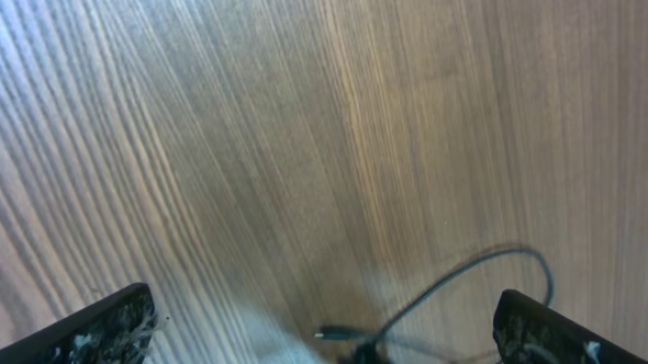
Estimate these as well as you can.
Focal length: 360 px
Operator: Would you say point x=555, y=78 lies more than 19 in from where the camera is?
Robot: no
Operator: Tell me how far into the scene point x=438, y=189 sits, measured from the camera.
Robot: 30.3 cm
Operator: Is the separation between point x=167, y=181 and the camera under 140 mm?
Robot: no
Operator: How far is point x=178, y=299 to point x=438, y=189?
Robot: 22.2 cm
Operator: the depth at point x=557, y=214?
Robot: 36.0 cm
